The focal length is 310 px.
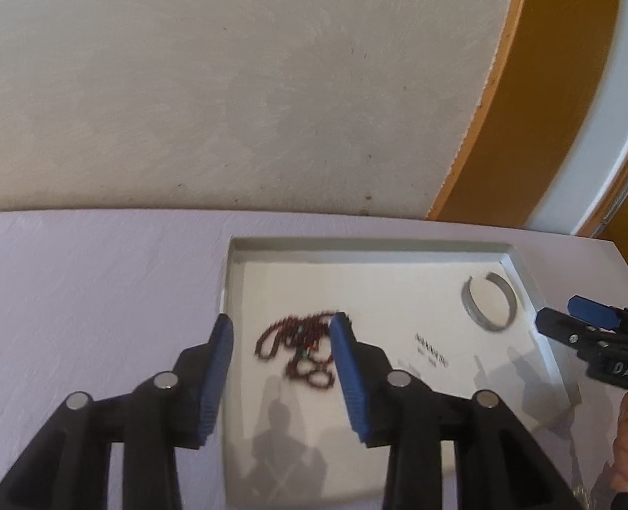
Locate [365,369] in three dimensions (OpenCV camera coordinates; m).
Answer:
(0.016, 0.034, 0.087)

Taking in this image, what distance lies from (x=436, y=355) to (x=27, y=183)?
450mm

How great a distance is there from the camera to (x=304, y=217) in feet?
0.982

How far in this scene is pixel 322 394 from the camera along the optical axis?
0.188 metres

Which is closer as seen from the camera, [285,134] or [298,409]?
[298,409]

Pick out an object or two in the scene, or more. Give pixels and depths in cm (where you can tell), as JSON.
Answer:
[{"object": "grey open cuff bracelet", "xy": [488, 304]}, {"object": "table", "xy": [85, 301], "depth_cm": 19.2}, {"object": "beige wall", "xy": [184, 73], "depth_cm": 19.4}, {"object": "dark red bead necklace", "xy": [299, 346]}, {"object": "white shallow tray", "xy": [383, 247], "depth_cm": 26.1}]

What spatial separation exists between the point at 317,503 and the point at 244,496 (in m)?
0.044

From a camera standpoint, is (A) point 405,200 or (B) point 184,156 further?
(A) point 405,200

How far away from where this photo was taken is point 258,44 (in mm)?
188

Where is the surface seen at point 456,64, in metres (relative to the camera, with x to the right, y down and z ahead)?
(0.130, -0.164, 0.209)

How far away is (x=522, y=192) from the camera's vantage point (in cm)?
31.2

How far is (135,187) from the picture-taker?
26.8cm

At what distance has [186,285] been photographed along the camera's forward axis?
223 mm

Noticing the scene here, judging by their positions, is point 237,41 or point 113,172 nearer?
point 237,41

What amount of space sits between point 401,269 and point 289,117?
0.167 metres

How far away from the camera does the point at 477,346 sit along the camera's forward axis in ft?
0.754

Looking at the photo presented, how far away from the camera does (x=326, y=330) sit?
21.8 centimetres

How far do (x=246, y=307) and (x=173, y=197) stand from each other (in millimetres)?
151
